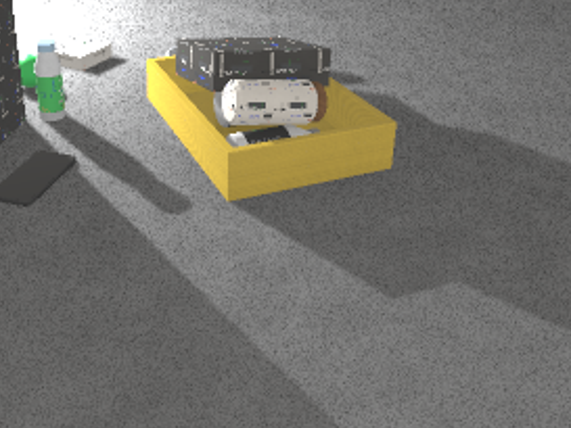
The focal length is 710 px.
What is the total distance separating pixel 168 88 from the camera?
1.12 m

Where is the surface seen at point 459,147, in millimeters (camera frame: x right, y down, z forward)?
(268, -110, 1141)

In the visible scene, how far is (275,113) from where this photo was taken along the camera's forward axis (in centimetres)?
100.3

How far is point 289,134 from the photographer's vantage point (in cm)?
103.0

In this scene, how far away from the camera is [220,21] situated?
1651 millimetres

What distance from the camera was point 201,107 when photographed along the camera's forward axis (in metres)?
1.22

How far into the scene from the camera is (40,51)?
1091 millimetres

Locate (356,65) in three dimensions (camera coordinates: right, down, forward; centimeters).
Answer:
(14.3, -30.4, 143.0)

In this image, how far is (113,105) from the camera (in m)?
1.22

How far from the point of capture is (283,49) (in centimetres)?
107.1

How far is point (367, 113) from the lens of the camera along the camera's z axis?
3.526ft

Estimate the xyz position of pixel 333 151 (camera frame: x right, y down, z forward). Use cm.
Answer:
(6.6, -9.2, 100.6)
